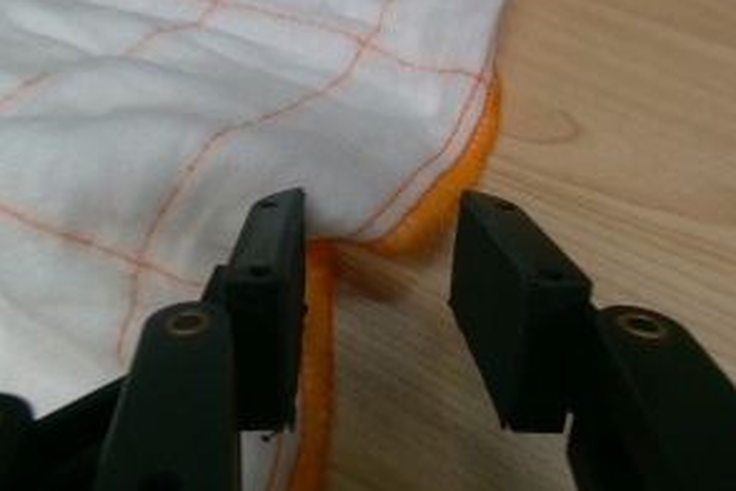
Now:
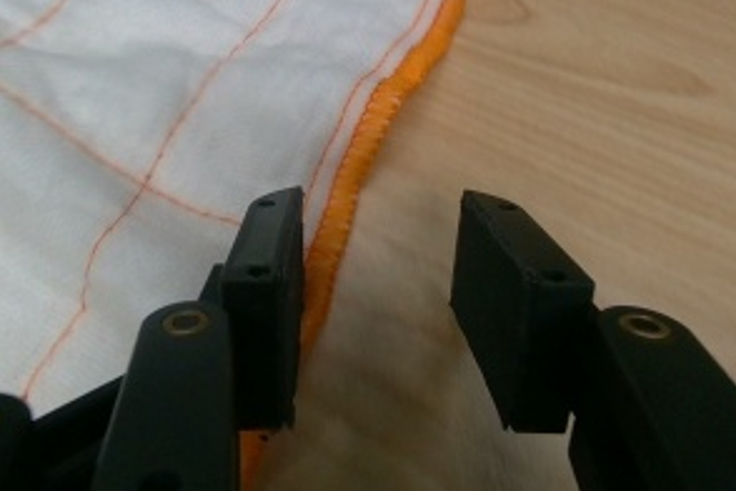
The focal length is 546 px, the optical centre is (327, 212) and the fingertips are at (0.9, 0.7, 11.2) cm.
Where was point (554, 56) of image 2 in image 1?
[605, 181]
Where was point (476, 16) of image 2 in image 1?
[518, 133]
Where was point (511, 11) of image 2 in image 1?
[558, 127]
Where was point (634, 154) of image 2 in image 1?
[698, 302]
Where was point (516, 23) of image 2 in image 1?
[563, 142]
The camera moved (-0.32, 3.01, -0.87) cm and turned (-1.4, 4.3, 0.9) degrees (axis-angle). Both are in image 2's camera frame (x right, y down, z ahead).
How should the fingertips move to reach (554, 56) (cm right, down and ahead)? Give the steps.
Match in image 1: (605, 181)
Lens distortion: small
With the camera's turn undone = (605, 181) rotated by (1.4, -4.3, -0.9) degrees = (555, 165)
Shift in y = 165 - 56 = 109 px
Pixels from centre = 165 - 212 = -47 px
Depth = (focal length · move down - pixels from centre · move ahead) / shift = (546 · 3.01 - (-47) · (-0.87)) / 109 = (1643.46 - 40.89) / 109 = 1602.57 / 109 = 14.7 cm
Right of the camera = (x - centre x) · depth / focal length = (554 - 327) · 14.7 / 546 = 6.1 cm
Down from the camera = (y - centre y) · depth / focal length = (56 - 212) · 14.7 / 546 = -4.2 cm
From the fingertips = (right, down, depth) - fingertips = (6.1, -4.2, 14.7) - (0.9, 0.7, 11.2) = (5.2, -4.9, 3.5) cm
Is that point where the fingertips would close? no
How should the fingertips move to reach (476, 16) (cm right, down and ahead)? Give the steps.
Match in image 1: (518, 133)
Lens distortion: small
With the camera's turn undone = (518, 133) rotated by (1.4, -4.3, -0.9) degrees = (472, 119)
Shift in y = 119 - 16 = 103 px
Pixels from centre = 119 - 212 = -93 px
Depth = (focal length · move down - pixels from centre · move ahead) / shift = (546 · 3.01 - (-93) · (-0.87)) / 103 = (1643.46 - 80.91) / 103 = 1562.55 / 103 = 15.2 cm
Right of the camera = (x - centre x) · depth / focal length = (476 - 327) · 15.2 / 546 = 4.1 cm
Down from the camera = (y - centre y) · depth / focal length = (16 - 212) · 15.2 / 546 = -5.5 cm
From the fingertips = (right, down, depth) - fingertips = (4.1, -5.5, 15.2) - (0.9, 0.7, 11.2) = (3.2, -6.2, 4.0) cm
Is that point where the fingertips would close? no
